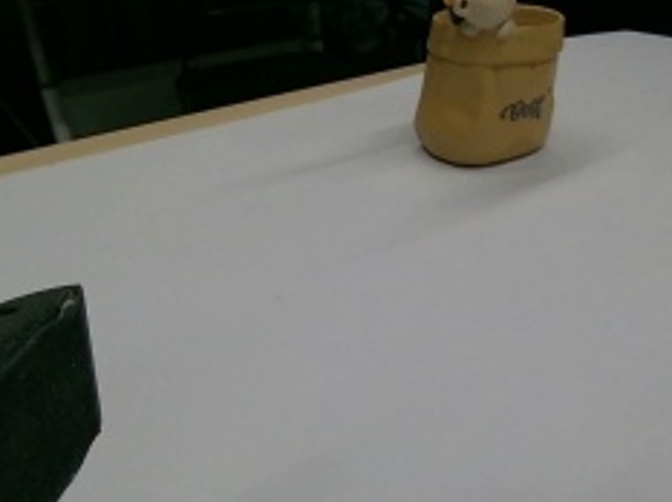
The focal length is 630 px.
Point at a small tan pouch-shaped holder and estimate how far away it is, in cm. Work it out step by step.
Location: (483, 122)
Endpoints: (424, 75), (553, 92)
Size in the image = √((553 - 424)² + (92 - 75)²) = 130 px
Physical size ≈ 7.6 cm
Depth = focal length × physical size / size in the image = 630 × 7.6 / 130 = 36.8 cm
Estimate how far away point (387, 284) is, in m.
0.27
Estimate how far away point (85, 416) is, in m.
0.09
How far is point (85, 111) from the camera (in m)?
1.59
